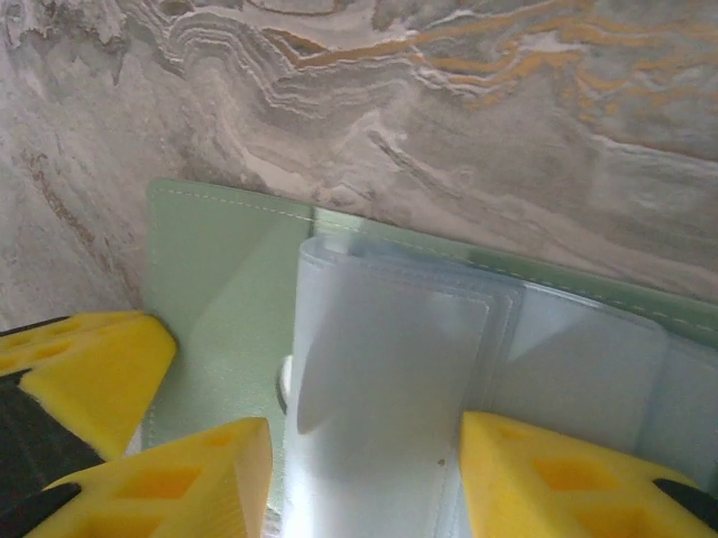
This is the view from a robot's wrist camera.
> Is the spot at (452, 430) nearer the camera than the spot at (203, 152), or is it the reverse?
spot at (452, 430)
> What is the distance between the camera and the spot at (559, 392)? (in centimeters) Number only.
8.3
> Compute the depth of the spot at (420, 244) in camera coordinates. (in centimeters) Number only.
9.9
